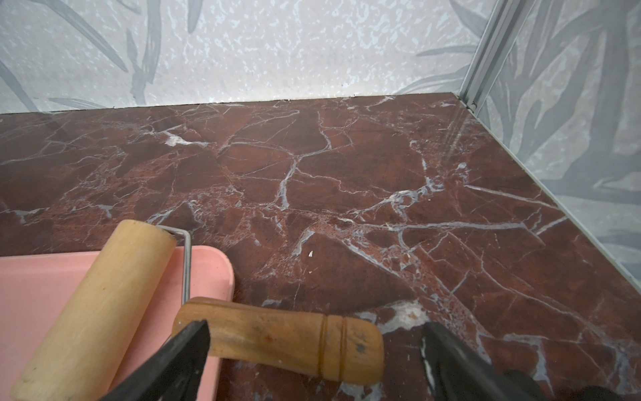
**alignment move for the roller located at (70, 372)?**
left by 128 mm, down by 40 mm

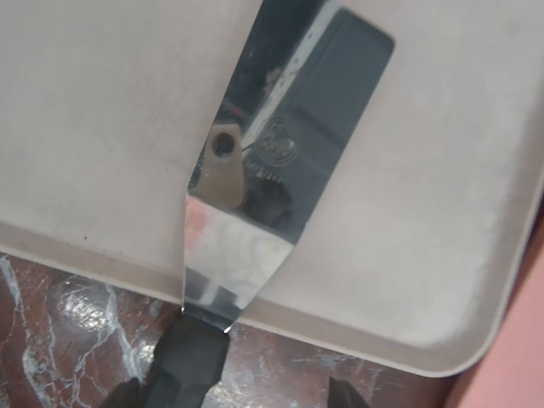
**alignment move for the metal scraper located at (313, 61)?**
right by 37 mm, up by 85 mm

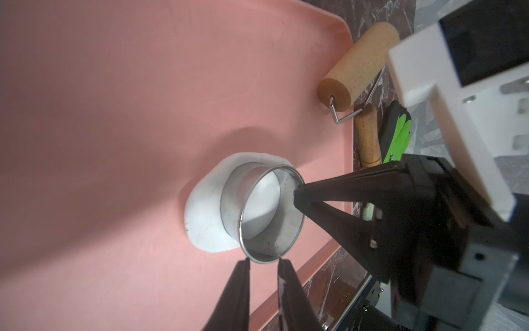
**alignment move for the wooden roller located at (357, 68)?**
right by 93 mm, up by 85 mm

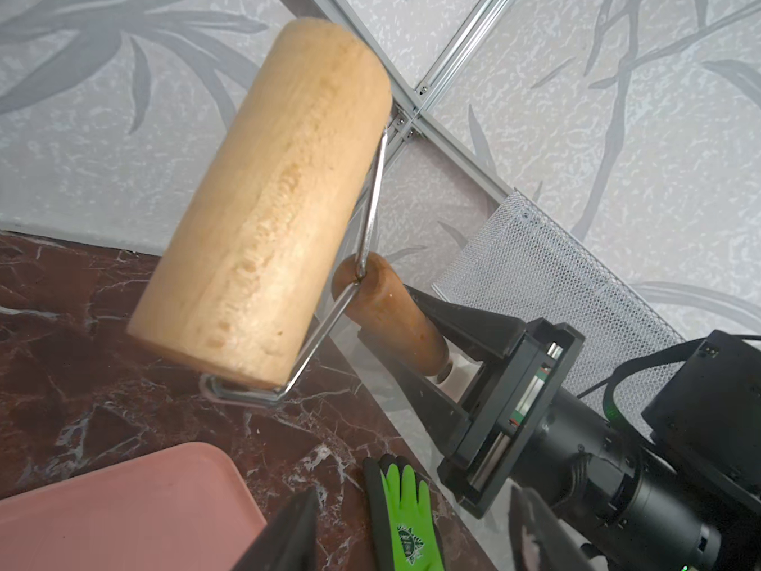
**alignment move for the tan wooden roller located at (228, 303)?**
left by 46 mm, up by 44 mm

